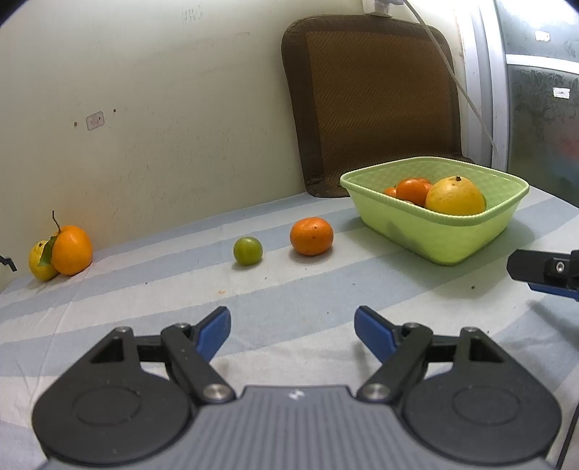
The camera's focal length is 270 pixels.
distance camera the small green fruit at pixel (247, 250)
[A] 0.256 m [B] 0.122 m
A

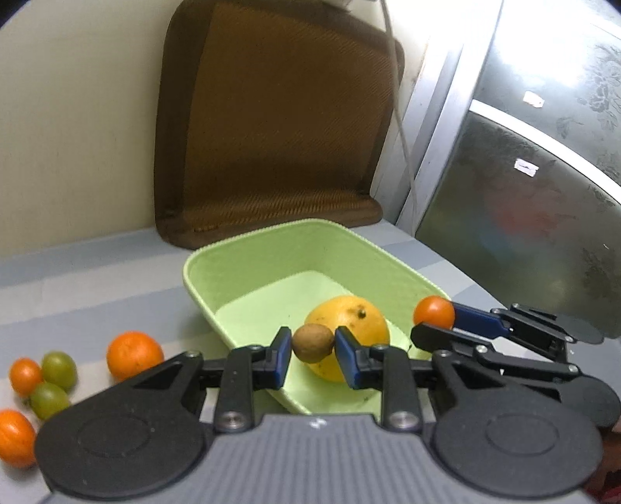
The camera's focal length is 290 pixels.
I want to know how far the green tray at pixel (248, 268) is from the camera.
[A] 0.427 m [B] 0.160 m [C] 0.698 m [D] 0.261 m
D

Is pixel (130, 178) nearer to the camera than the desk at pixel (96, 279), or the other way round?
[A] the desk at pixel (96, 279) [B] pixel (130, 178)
A

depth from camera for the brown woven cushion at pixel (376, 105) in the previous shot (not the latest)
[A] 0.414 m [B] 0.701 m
A

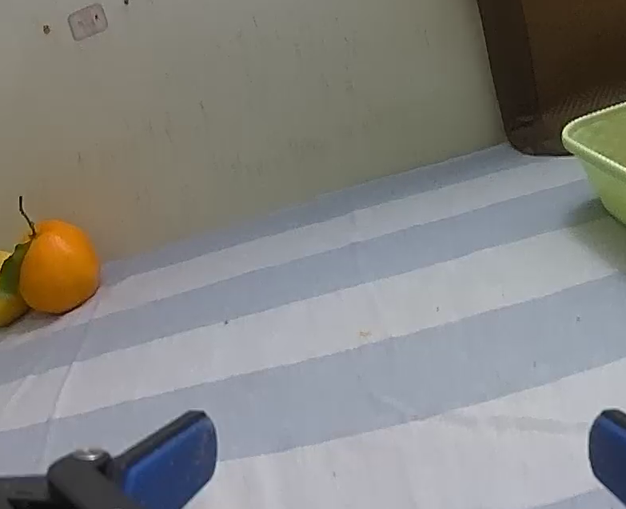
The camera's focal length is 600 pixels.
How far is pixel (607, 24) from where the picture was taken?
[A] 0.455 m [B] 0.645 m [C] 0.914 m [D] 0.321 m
A

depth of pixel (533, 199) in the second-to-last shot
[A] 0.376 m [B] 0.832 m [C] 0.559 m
A

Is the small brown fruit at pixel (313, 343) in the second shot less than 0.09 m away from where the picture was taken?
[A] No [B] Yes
A

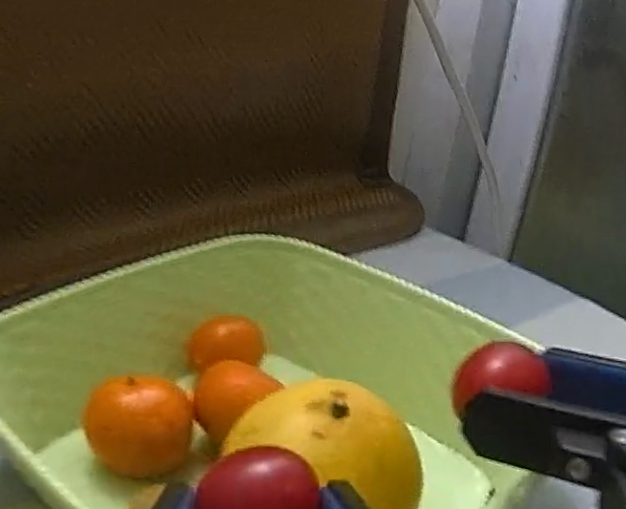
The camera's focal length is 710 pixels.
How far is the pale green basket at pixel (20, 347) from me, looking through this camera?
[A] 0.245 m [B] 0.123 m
A

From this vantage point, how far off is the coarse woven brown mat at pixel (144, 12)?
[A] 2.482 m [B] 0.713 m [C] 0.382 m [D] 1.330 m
C

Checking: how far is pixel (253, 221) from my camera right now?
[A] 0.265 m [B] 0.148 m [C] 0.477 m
C

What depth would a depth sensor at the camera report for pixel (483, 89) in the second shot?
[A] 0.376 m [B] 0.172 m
A

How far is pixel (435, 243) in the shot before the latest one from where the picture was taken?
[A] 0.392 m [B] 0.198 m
A

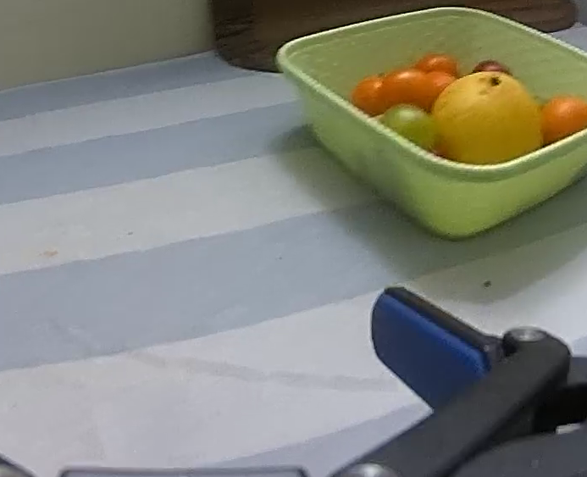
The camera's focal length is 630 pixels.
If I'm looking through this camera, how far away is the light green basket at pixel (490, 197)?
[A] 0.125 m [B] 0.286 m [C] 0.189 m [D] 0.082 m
B

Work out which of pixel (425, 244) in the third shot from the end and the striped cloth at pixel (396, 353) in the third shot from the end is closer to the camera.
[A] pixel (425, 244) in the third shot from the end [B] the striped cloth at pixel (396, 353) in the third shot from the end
B

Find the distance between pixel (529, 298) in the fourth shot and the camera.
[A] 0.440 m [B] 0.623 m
A

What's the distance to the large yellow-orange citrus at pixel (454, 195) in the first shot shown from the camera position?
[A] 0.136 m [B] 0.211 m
B

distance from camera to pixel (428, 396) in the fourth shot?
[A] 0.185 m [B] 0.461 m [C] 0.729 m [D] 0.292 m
D

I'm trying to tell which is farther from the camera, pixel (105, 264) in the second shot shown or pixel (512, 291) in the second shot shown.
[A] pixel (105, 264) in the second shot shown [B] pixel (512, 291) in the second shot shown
B

